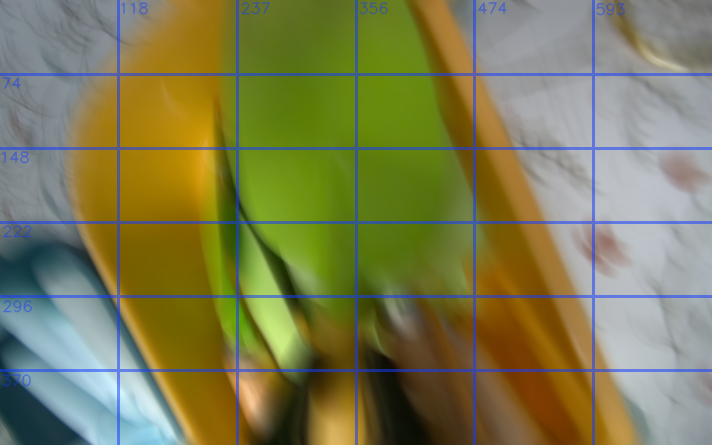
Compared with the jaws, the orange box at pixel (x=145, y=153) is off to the left.
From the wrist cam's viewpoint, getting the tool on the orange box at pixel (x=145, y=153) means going up.
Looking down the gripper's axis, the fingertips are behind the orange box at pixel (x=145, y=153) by 59 millimetres.
